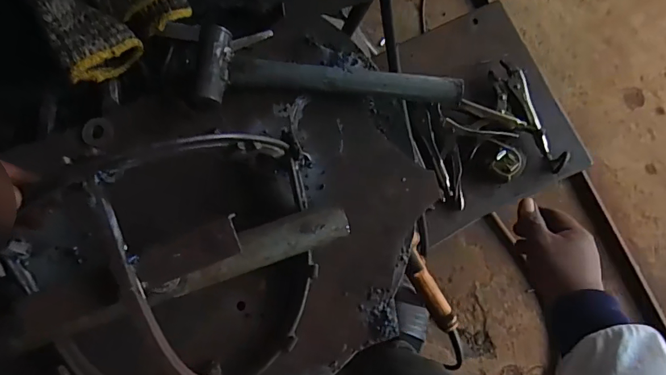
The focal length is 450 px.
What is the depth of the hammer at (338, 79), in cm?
41.5
